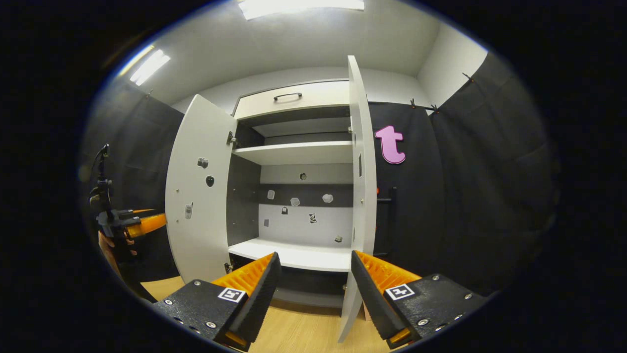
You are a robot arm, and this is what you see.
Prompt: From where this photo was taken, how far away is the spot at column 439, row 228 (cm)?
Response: It's roughly 68.7 cm from the lens.

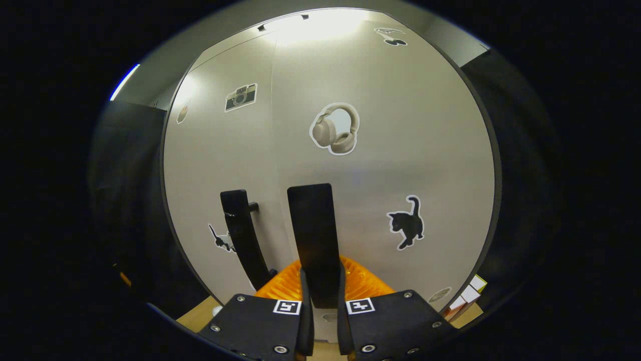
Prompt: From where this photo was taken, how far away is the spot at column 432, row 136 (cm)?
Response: It's roughly 13.1 cm from the lens.

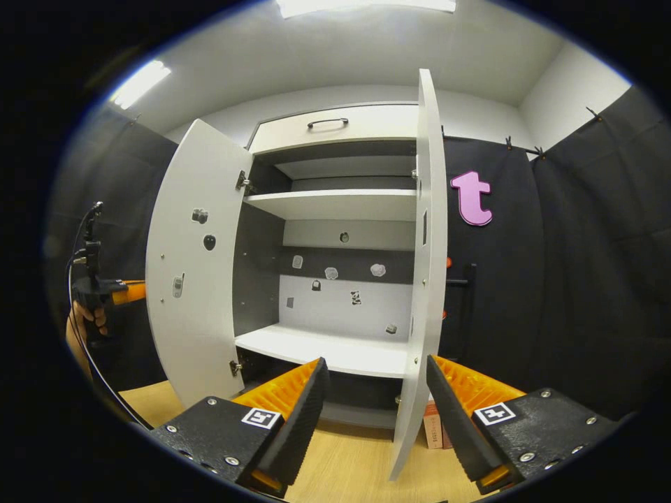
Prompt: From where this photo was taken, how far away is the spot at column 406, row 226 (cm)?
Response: It's roughly 71.3 cm from the lens.

